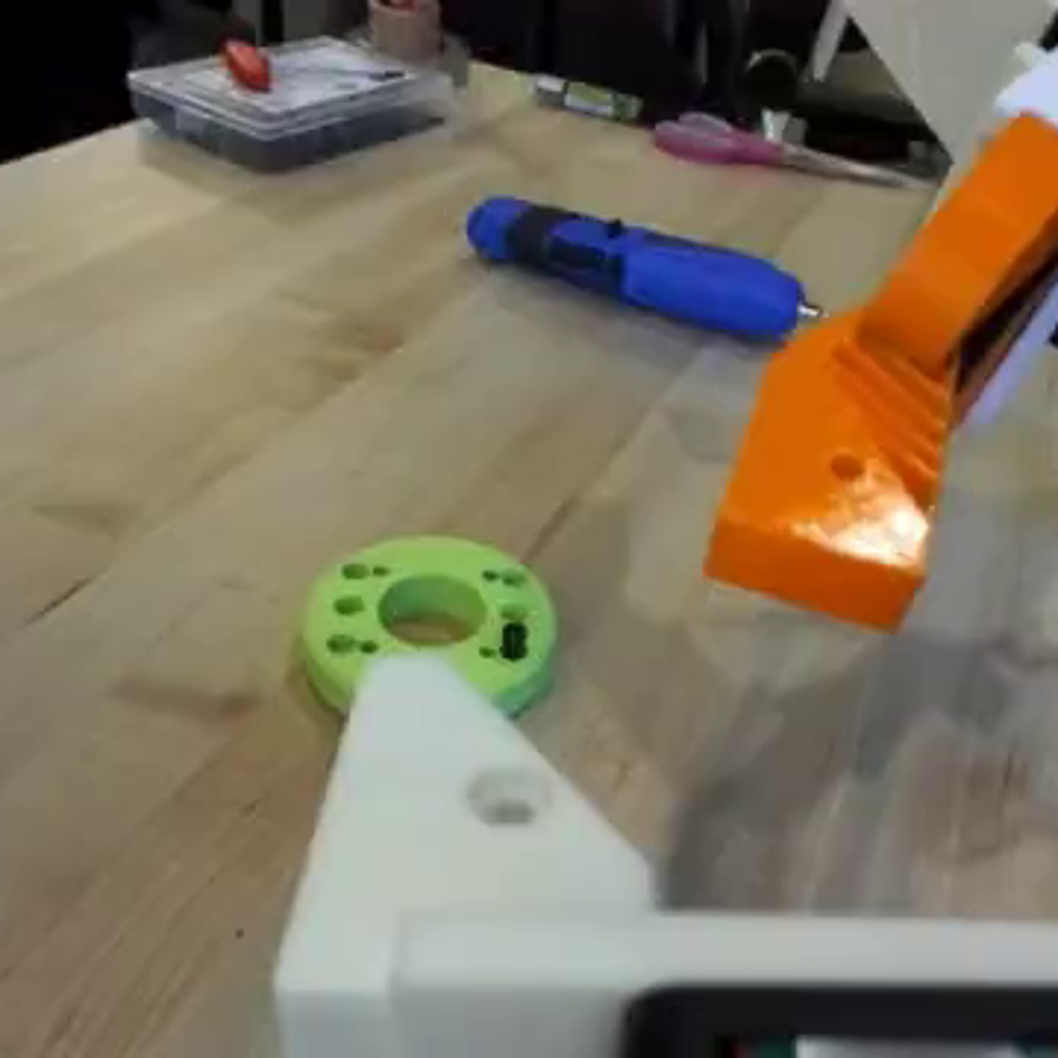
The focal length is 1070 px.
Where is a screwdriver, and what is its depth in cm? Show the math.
Location: (718, 289)
Edges: (634, 304), (652, 232)
Span in the image = √((652 − 634)² + (304 − 232)²) = 74 px
True span ≈ 4.2 cm
Distance from the camera = focal length × true span ÷ span in the image = 1070 × 4.2 ÷ 74 = 60.7 cm
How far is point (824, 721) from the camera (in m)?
0.392
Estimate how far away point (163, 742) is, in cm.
34.3
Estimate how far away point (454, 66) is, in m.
0.914
